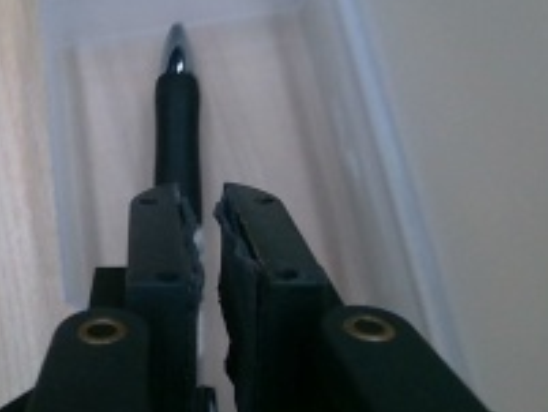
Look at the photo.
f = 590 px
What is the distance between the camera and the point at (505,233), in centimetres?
15.4 cm.

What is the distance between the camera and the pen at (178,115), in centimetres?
14.1 cm.

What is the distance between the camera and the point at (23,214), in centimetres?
14.0 cm.

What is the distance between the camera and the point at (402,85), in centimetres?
16.2 cm.

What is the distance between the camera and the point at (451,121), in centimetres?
16.1 cm.

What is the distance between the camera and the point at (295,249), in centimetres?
8.5 cm.

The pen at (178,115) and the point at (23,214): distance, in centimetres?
4.6 cm.

